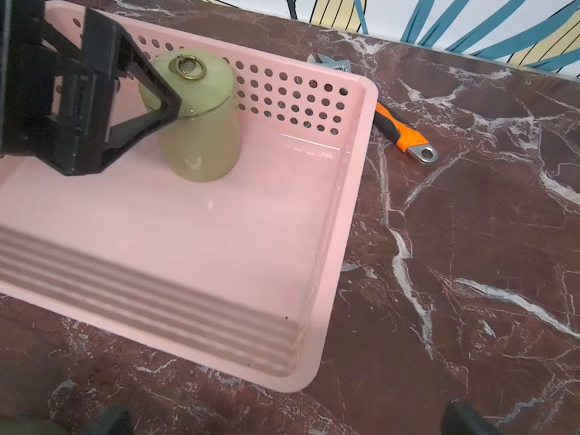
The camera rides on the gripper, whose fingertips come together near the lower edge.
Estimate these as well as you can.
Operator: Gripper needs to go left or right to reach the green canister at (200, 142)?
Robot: Left for the green canister at (200, 142).
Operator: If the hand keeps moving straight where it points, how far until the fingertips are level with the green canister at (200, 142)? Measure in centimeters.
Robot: The green canister at (200, 142) is 23.0 cm ahead.
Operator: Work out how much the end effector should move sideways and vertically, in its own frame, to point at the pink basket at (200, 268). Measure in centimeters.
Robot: In gripper coordinates, pointing the fingers straight at the pink basket at (200, 268) calls for a shift of 7.7 cm to the left and 7.0 cm down.
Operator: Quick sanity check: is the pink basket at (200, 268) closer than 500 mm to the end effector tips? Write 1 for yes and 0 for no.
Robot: 1
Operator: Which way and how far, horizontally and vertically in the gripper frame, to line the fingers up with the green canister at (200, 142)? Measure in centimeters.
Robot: Move 7.7 cm to the left and 2.4 cm up.
